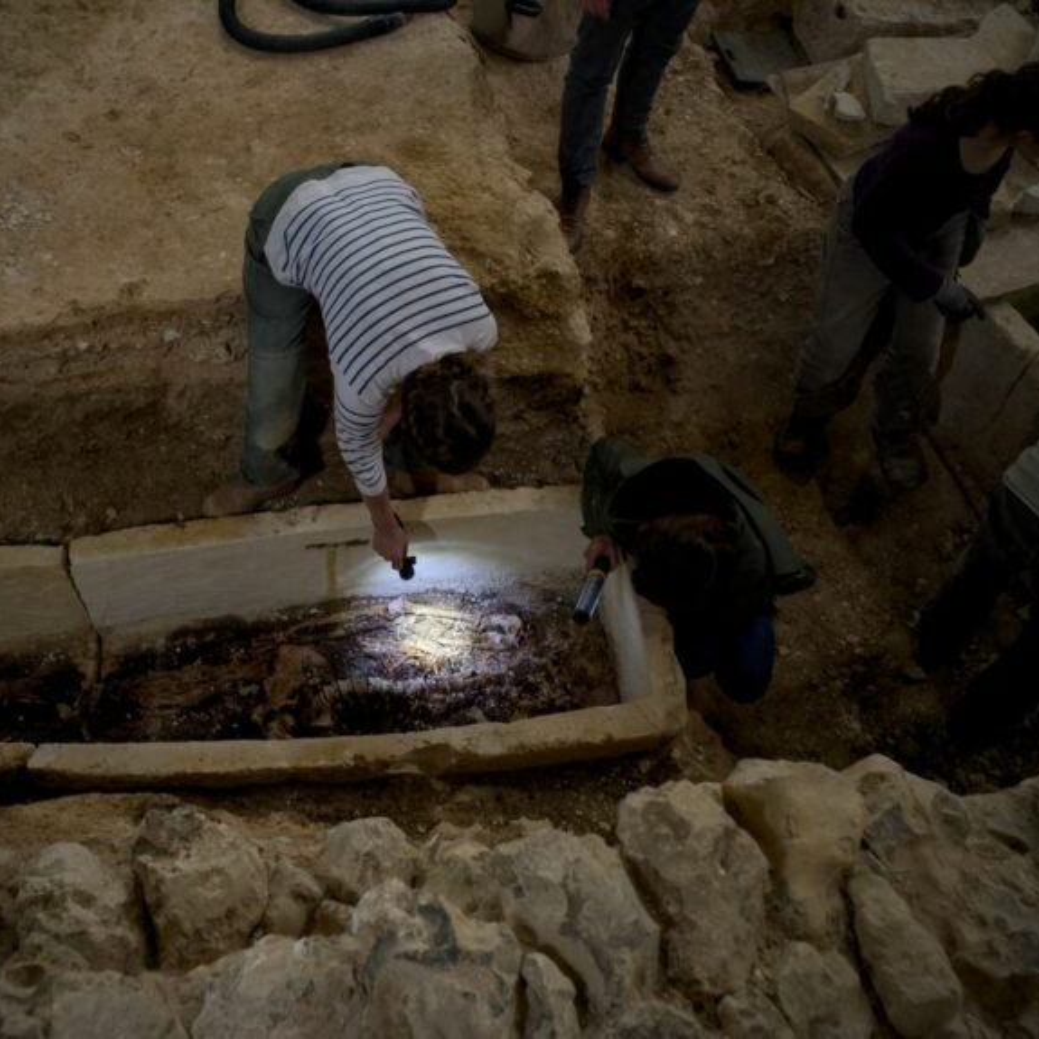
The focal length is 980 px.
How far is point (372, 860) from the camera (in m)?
2.289
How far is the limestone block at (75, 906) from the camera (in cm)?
207.0
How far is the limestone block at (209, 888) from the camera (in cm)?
213.9
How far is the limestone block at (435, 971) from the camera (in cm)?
185.3
